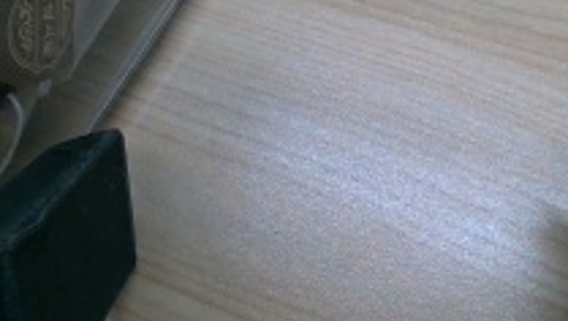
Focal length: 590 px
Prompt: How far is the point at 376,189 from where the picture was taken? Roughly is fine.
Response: 11 cm.

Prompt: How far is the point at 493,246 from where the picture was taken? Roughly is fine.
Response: 10 cm.

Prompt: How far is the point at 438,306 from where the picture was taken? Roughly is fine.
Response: 10 cm.

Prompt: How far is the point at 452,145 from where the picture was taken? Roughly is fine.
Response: 11 cm.

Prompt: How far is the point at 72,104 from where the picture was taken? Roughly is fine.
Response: 11 cm.

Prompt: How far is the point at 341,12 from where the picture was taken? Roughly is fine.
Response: 12 cm.

